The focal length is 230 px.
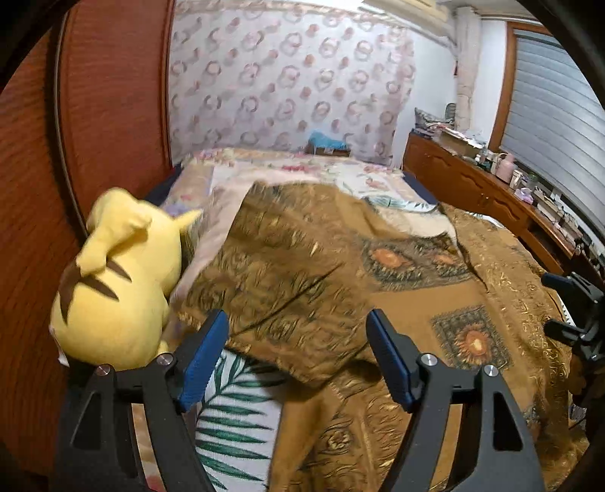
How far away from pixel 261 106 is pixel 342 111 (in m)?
0.73

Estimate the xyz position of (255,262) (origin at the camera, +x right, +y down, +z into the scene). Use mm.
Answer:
(-36, 6, 203)

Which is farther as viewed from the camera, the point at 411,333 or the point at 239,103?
the point at 239,103

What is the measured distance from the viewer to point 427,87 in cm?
167.0

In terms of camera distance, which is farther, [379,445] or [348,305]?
[348,305]

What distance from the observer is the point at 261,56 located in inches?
55.15

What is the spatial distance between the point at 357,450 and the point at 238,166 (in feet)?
4.16

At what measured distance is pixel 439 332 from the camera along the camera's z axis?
0.20 meters

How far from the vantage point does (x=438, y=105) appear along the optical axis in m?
1.80

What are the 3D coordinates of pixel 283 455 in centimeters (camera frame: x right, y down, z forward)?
(-0.9, 12.9, 10.9)

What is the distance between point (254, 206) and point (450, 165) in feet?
6.56

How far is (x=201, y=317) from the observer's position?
17.5 cm

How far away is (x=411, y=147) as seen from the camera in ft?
6.70

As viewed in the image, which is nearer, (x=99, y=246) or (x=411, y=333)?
(x=411, y=333)

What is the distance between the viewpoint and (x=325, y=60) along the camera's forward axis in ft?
4.86

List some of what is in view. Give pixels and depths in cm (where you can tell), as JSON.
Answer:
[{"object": "floral bedspread", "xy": [302, 170]}, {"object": "cluttered wooden dresser", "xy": [472, 181], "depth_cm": 133.3}, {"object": "yellow plush toy", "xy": [121, 283], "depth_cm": 31.7}, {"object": "slatted wooden wardrobe", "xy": [113, 95]}, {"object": "brown shirt", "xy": [321, 265], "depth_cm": 20.3}]

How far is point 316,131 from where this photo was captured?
1918 mm

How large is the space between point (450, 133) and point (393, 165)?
2.723 ft
